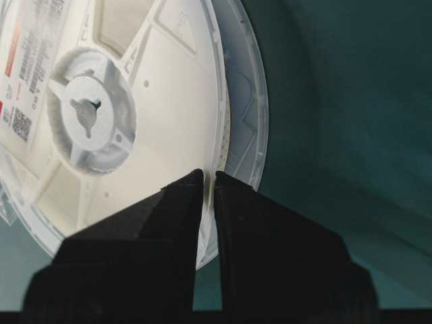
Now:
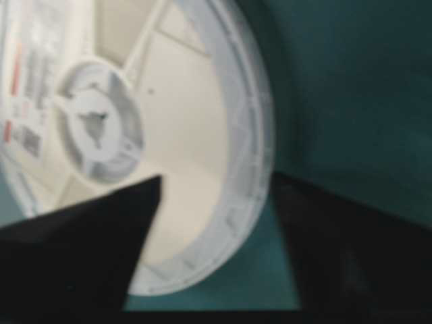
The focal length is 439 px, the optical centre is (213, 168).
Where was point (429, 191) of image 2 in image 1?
out of view
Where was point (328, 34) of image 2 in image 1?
out of view
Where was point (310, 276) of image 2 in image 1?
on the gripper
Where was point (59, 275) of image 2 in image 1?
on the gripper
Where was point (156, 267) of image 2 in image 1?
out of view
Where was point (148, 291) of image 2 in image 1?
out of view
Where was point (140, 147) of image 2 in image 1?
moved
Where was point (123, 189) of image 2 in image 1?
on the gripper
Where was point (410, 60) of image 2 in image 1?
out of view
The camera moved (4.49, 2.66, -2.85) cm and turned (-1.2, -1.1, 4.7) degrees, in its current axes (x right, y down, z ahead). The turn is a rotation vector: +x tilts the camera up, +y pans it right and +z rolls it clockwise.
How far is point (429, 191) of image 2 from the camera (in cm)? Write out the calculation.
In image 1: out of view, so can't triangulate
Depth ~ 14.2 cm
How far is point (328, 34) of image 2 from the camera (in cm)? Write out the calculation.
In image 1: out of view, so can't triangulate
Depth ~ 14.6 cm
